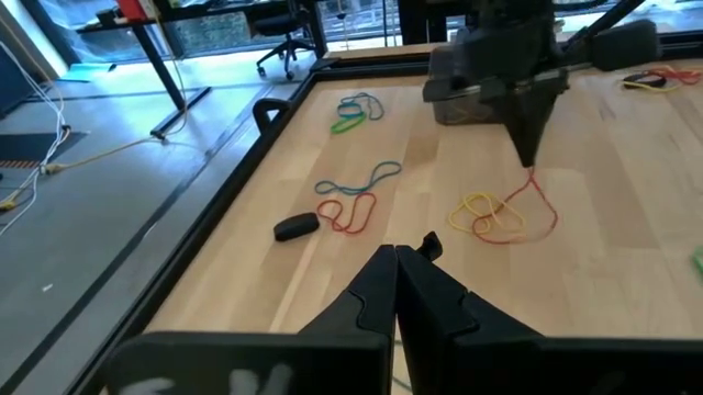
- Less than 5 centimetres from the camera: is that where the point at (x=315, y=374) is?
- Yes
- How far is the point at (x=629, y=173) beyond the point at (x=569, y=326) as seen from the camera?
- I'd say 12.0 centimetres.
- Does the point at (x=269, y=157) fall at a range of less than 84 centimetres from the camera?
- Yes
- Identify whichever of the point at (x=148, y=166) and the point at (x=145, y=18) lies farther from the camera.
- The point at (x=148, y=166) is the farther one.
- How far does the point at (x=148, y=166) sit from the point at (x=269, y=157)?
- 224.6 centimetres
